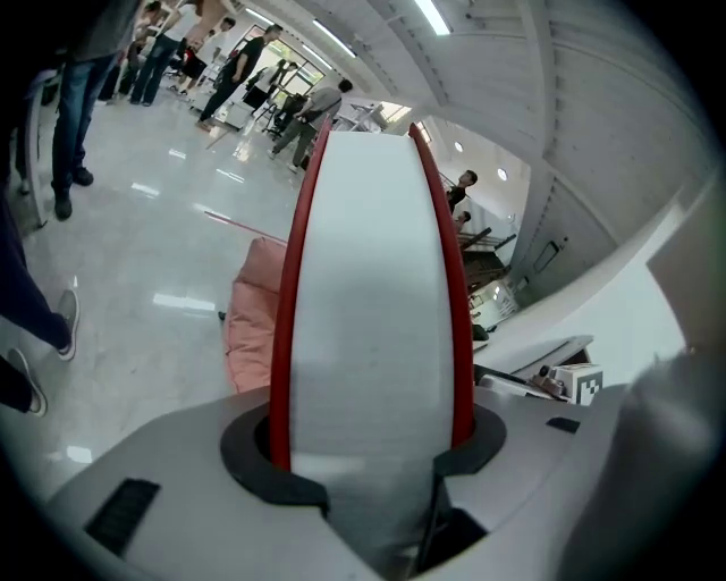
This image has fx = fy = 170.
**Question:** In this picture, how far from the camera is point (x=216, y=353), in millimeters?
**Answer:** 666 mm

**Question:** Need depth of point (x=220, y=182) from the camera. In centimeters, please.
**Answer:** 120.3 cm

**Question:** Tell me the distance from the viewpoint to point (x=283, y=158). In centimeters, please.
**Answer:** 258.1 cm

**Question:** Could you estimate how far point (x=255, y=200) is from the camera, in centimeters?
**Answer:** 149.1 cm

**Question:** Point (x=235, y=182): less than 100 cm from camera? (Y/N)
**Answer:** N

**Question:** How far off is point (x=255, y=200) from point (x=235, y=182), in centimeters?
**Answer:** 31.7 cm

